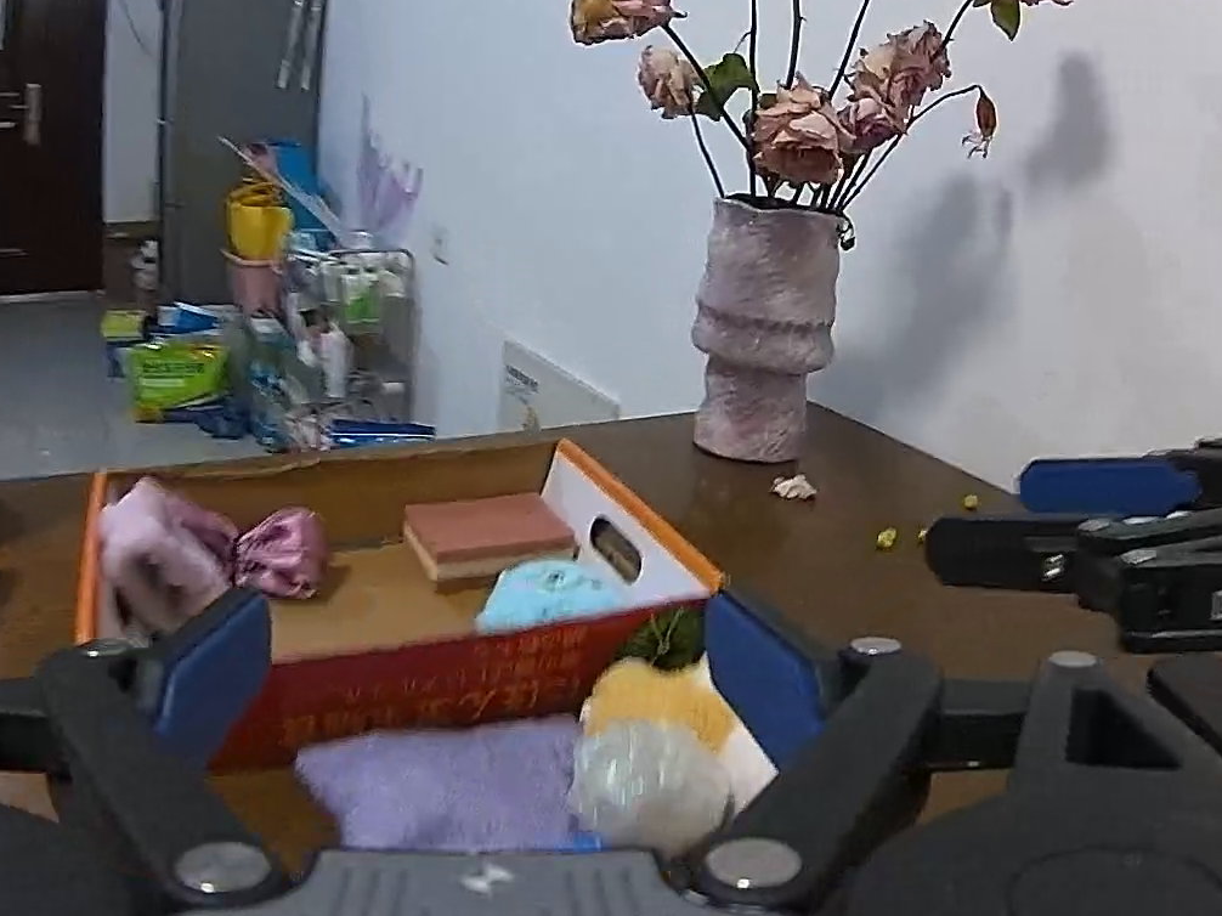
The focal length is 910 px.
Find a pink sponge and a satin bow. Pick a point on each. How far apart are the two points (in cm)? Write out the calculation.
Pink sponge: at (491, 532), depth ≈ 59.9 cm
Satin bow: at (284, 550), depth ≈ 54.9 cm
Gap across the image ≈ 12.8 cm
Depth gap = 59.9 - 54.9 = 5.0 cm
Distance = √(gap across the image² + depth gap²) = √(12.8² + 5.0²) = 13.7 cm
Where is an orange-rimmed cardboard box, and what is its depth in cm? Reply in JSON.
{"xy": [424, 694], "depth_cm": 41.2}
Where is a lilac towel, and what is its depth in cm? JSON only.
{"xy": [436, 785], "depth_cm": 35.7}
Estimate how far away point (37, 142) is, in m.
4.187
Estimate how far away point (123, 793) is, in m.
0.067
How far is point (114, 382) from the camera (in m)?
3.205
